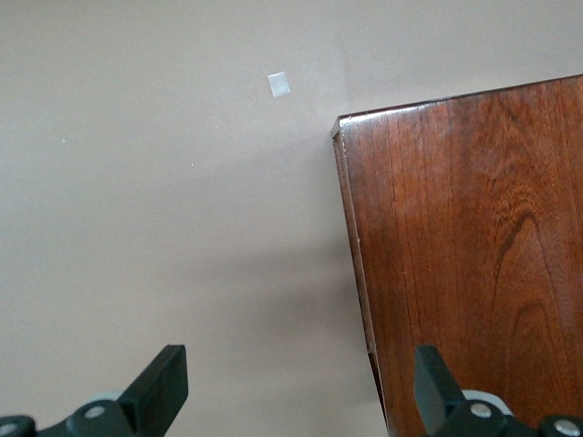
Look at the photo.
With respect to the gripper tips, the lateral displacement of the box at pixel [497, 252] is 17.8 centimeters right.
